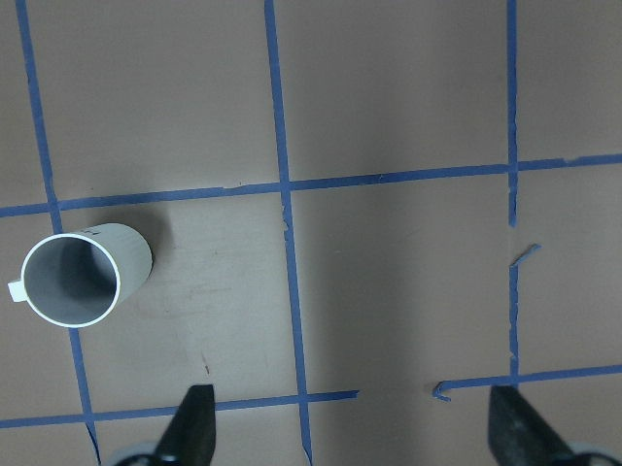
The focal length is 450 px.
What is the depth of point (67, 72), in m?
0.441
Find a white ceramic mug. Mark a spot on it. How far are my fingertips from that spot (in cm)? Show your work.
Where the fingertips would meet: at (348, 396), depth ≈ 16.0 cm
White ceramic mug: at (79, 274), depth ≈ 45.9 cm
Forward = object depth - fingertip depth = 45.9 - 16.0 = 29.9 cm
Right of the fingertips ≈ -25.1 cm
Down from the fingertips ≈ -1.7 cm
Total distance = √(forward² + right² + down²) = √(29.9² + (-25.1)² + (-1.7)²) = 39.1 cm
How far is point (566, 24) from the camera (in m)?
0.449
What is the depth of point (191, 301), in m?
0.482
